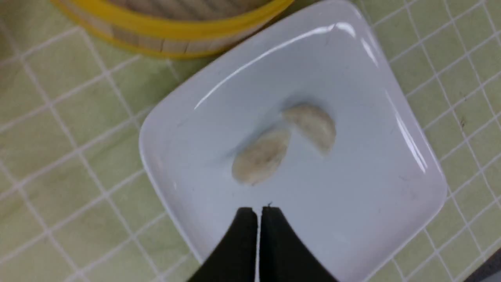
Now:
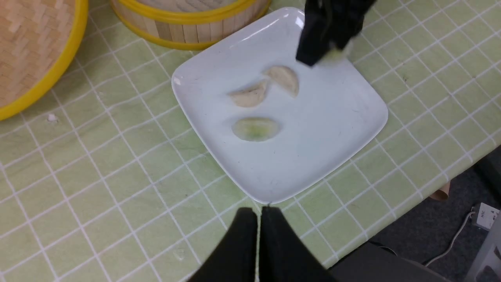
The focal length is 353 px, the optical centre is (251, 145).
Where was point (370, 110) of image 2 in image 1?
[423, 180]
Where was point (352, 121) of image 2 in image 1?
[397, 193]
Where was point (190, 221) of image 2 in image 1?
out of view
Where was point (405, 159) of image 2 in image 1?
[447, 241]
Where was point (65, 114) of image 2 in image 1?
out of view
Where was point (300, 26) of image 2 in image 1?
[347, 39]
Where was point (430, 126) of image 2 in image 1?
[479, 195]
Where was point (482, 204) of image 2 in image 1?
hidden
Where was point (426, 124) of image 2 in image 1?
[476, 192]
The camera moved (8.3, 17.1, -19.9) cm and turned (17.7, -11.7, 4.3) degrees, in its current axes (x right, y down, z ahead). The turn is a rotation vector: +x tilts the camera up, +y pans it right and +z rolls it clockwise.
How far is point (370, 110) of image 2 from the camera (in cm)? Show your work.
Same point in image 1: (423, 180)
Lens distortion: small
With the camera's turn undone = (423, 180) rotated by (-17.7, 11.7, -4.3) degrees = (552, 292)
Parallax in x = 552 − 370 = 182 px
Pixels from centre = 552 − 251 = 301 px
Depth = (focal length × move right − pixels from centre × move ahead) ÷ parallax = (353 × 8.3 − 301 × (-19.9)) ÷ 182 = (2929.9 − (-5989.9)) ÷ 182 = 8919.8 ÷ 182 = 49.0 cm
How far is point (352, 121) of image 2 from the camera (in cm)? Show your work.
Same point in image 1: (397, 193)
Lens distortion: small
With the camera's turn undone = (397, 193) rotated by (-17.7, 11.7, -4.3) degrees = (521, 310)
Parallax in y = 310 − 121 = 189 px
Pixels from centre = 310 − 145 = 165 px
Depth = (focal length × move down − pixels from centre × move ahead) ÷ parallax = (353 × 17.1 − 165 × (-19.9)) ÷ 189 = (6036.3 − (-3283.5)) ÷ 189 = 9319.8 ÷ 189 = 49.3 cm
